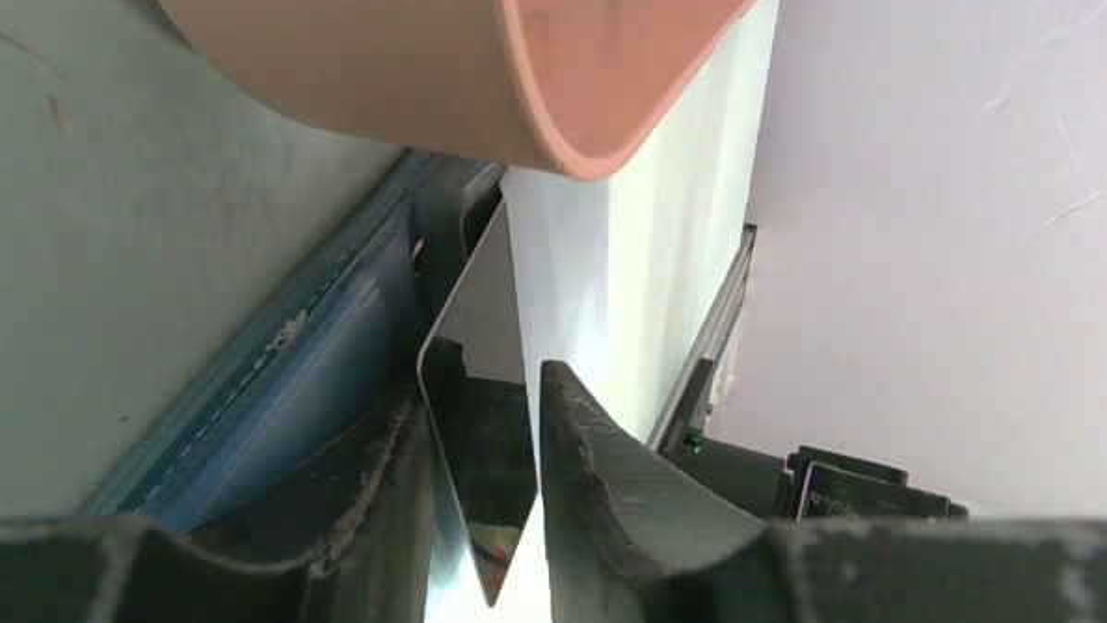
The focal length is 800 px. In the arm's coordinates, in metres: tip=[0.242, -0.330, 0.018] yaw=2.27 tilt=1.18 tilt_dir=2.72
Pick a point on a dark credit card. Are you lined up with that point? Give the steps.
Dark credit card: at (484, 443)
Going straight down, the gripper lands at: (477, 373)
Offset right in the picture ≈ -0.002 m
Offset up in the picture ≈ -0.014 m
Picture right, in the arm's axes = (cos(yaw), sin(yaw)) = (cos(2.27), sin(2.27)) = (-0.644, 0.765)
Picture up, in the arm's axes = (-sin(yaw), cos(yaw)) = (-0.765, -0.644)
Move = offset right × picture right + offset up × picture up = -0.002 × (-0.644, 0.765) + (-0.014) × (-0.765, -0.644) = (0.012, 0.007) m
Target = tip + move = (0.242, -0.330) + (0.012, 0.007) = (0.254, -0.323) m
Distance to move = √(0.012² + 0.007²) = 0.014 m
Lined up (within 0.02 m)? 0.014 < 0.02, so yes
